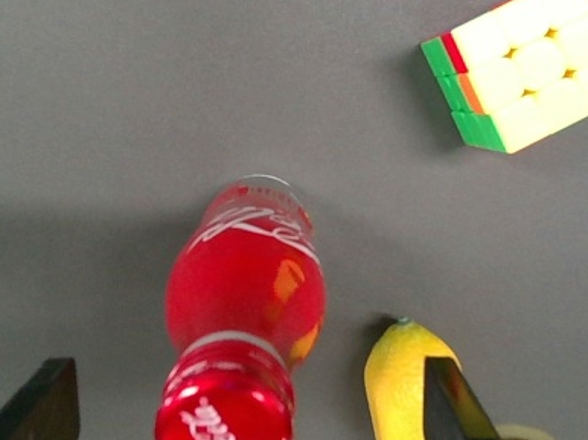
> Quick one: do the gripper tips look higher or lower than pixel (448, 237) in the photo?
lower
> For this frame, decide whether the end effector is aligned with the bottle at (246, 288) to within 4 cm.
yep
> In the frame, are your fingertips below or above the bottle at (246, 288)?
below
